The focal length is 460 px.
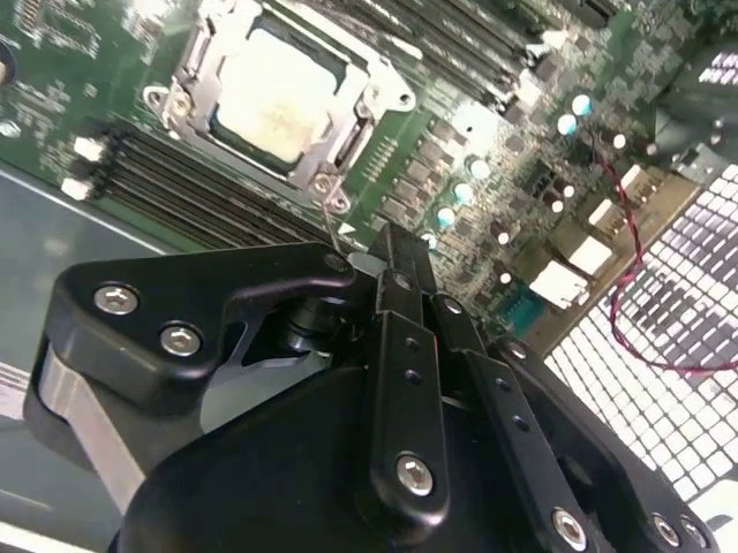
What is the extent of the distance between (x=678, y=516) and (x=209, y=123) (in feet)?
0.675

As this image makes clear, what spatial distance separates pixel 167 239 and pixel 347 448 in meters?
0.194

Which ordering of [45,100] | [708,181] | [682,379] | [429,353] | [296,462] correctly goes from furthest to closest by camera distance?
[45,100] → [708,181] → [682,379] → [429,353] → [296,462]

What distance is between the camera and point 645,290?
0.184m

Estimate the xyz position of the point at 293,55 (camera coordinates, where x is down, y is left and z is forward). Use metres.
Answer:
(-0.090, 0.030, 0.187)

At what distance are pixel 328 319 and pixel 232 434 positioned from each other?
48mm

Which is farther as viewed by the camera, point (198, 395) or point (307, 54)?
point (307, 54)

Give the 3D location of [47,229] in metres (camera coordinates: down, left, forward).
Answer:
(-0.022, 0.157, 0.222)

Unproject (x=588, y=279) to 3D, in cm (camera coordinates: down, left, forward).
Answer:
(0.2, -10.3, 21.2)

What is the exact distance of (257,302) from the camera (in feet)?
0.300

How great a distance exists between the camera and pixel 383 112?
0.659ft

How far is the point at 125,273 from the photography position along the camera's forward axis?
7.6 cm

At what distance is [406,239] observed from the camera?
157 mm

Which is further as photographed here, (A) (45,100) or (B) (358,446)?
(A) (45,100)

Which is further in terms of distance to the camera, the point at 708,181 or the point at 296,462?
the point at 708,181

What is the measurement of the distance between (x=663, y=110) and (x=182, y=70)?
21.3 cm

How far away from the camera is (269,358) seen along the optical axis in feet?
0.345

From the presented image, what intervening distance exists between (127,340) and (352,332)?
0.057 meters

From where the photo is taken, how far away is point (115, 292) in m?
0.072

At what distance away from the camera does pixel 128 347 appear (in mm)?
65

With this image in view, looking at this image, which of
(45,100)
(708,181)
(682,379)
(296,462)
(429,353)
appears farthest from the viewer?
(45,100)

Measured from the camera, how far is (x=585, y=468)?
0.308 ft

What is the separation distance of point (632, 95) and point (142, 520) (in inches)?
9.21
